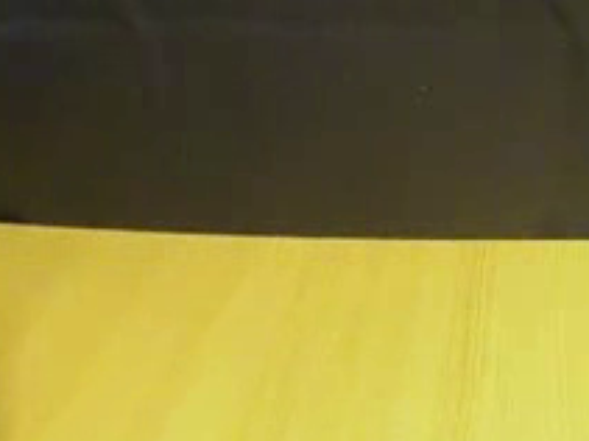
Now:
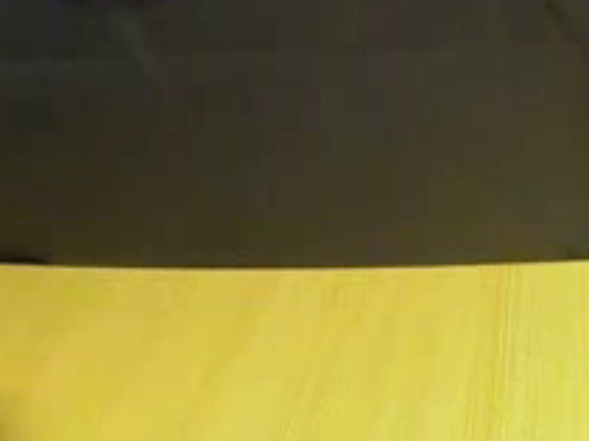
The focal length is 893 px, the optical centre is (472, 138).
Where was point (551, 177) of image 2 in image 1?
[531, 158]
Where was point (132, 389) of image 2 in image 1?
[108, 352]
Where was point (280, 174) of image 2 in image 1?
[264, 144]
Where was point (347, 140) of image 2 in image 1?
[333, 113]
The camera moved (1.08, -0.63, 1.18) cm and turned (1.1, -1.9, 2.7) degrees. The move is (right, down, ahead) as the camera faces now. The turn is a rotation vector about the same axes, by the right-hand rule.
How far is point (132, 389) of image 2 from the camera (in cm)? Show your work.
Same point in image 1: (108, 352)
Lens distortion: too large to triangulate
Estimated depth ≈ 64.4 cm
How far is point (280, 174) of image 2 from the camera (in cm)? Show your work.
Same point in image 1: (264, 144)
Lens distortion: small
With the camera's turn undone = (264, 144) rotated by (-1.1, 1.9, -2.7) degrees = (296, 170)
Shift in x = 296 − 280 = 16 px
Pixels from centre = 296 − 472 = -176 px
Depth = (focal length × move right − pixels from centre × move ahead) ÷ shift = (893 × 1.08 − (-176) × 1.18) ÷ 16 = (964.44 − (-207.68)) ÷ 16 = 1172.12 ÷ 16 = 73.3 cm
